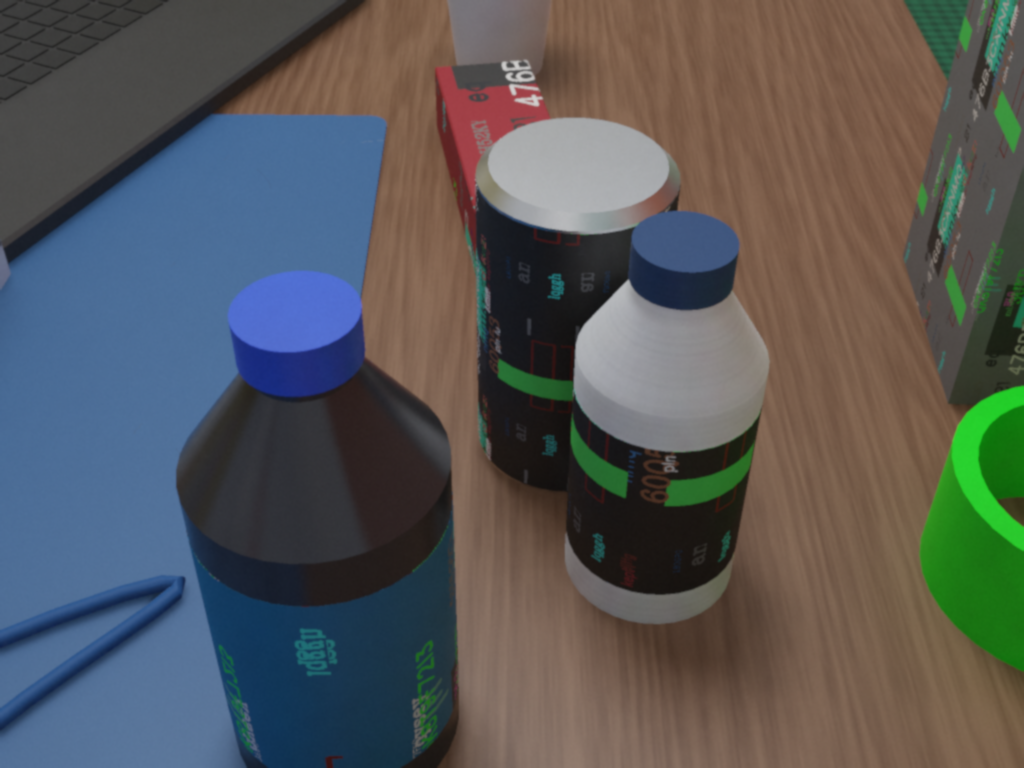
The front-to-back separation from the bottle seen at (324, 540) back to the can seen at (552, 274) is 4.0 inches.
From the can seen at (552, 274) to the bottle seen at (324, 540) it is 5.4 inches.
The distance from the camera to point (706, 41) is 29.1 inches.
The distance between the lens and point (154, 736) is 15.0 inches.
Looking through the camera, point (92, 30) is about 28.0 inches away.
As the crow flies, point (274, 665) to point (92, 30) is 20.0 inches.
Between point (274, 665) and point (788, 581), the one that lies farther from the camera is point (788, 581).
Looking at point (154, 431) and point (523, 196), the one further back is point (154, 431).
